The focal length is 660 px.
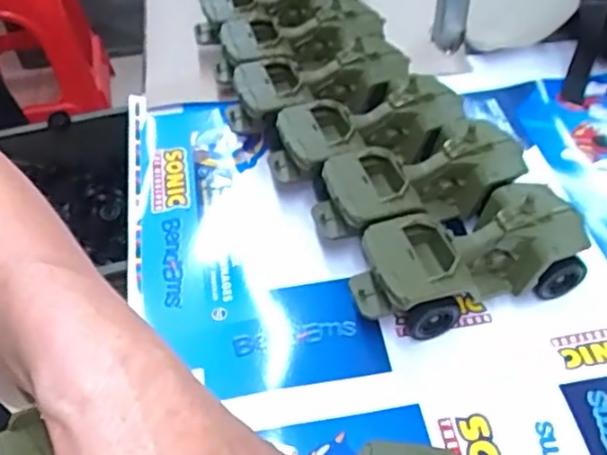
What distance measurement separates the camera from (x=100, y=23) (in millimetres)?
1880

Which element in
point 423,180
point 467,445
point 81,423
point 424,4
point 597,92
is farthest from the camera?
point 424,4

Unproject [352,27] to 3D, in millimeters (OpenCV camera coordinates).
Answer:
(54, -217, 709)

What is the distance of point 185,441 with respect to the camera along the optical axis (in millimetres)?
171

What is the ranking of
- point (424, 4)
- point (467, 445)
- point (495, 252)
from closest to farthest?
point (467, 445)
point (495, 252)
point (424, 4)

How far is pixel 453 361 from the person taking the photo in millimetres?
514

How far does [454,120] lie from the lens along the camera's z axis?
59.8 cm

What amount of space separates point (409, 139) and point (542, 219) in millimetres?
160

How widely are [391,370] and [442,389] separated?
0.042 meters

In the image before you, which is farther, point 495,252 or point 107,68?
point 107,68

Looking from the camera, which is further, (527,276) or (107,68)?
(107,68)

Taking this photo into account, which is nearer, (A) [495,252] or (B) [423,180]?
(A) [495,252]

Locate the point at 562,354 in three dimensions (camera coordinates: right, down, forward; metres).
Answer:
(0.204, 0.100, 0.515)

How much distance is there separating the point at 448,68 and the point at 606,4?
0.180 m

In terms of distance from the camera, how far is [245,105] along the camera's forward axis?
2.075ft

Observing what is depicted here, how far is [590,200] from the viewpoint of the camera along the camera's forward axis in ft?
1.989

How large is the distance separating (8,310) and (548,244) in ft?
1.351

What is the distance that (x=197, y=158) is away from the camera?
682mm

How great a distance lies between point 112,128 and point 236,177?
77.9 centimetres

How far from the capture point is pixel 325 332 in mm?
534

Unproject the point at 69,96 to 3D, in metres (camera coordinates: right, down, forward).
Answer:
(-0.556, -0.311, 1.559)

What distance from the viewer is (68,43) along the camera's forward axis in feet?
5.055

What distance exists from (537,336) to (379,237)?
0.149m
